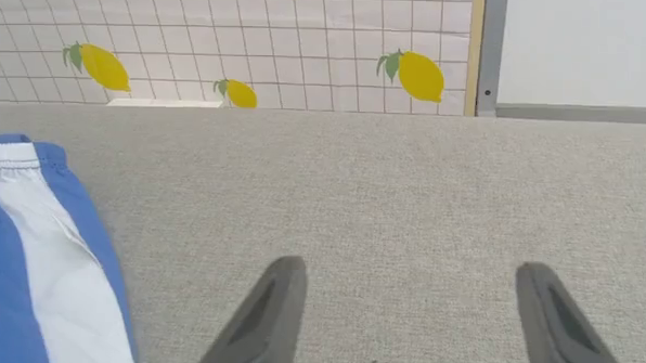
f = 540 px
The image puts the spot at column 594, row 115 at a depth of 110.9 cm.
The spot at column 622, row 342 has a depth from the camera of 23.6 cm.
The camera sees the spot at column 230, row 69 at a depth of 102.0 cm.
When the spot at column 585, row 129 and the spot at column 511, row 80 are compared by camera distance, the farther is the spot at column 511, row 80.
